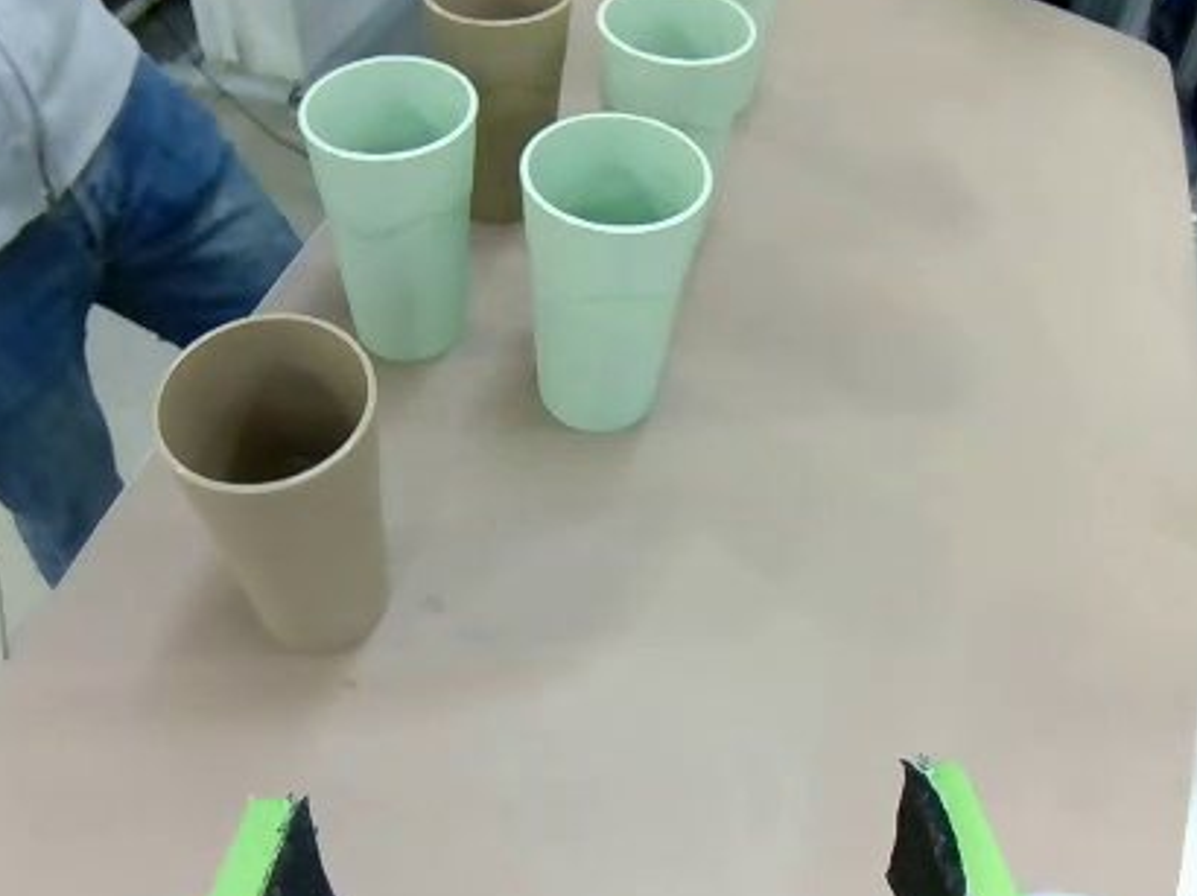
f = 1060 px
If the tan-brown cup at (267,412) slides left in the image, does the sideways gap between it and the mint cup at (693,94) get smaller?
No
Which way, right or left, should the green cup at (389,124) be pushed, as seen from the camera, to bring it to the middle of the picture?
Right
Which side of the mint cup at (693,94) is the midpoint between the mint cup at (693,94) and the tan-brown cup at (267,412), right or left?
Left
